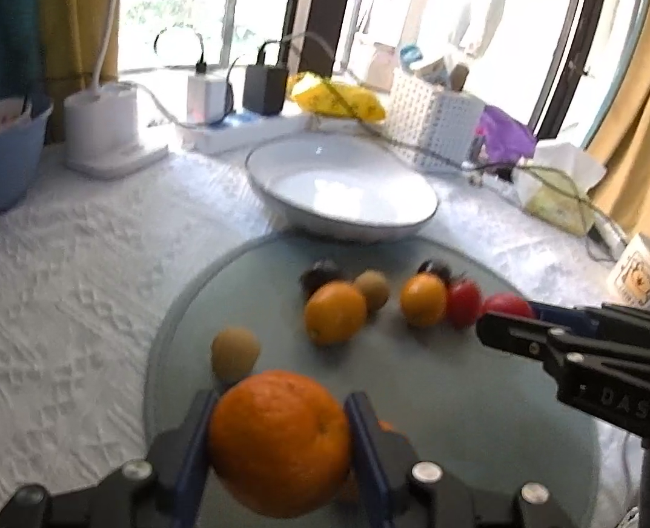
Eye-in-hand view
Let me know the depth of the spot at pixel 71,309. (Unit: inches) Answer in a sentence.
Looking through the camera, the spot at pixel 71,309 is about 7.4in away.
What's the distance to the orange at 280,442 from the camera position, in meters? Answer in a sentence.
The camera is separated from the orange at 280,442 by 0.086m.
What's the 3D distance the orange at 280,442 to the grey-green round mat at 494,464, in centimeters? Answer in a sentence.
The orange at 280,442 and the grey-green round mat at 494,464 sit about 15.6cm from each other.
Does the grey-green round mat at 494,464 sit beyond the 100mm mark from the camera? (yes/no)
Yes
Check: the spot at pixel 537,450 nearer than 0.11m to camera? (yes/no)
No
